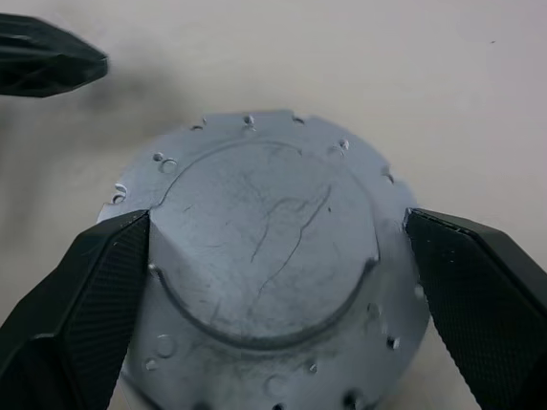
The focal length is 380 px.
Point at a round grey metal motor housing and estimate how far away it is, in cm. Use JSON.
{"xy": [284, 302], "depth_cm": 8.5}
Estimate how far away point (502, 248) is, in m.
0.070
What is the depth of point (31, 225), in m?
0.159
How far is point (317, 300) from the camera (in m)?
0.085
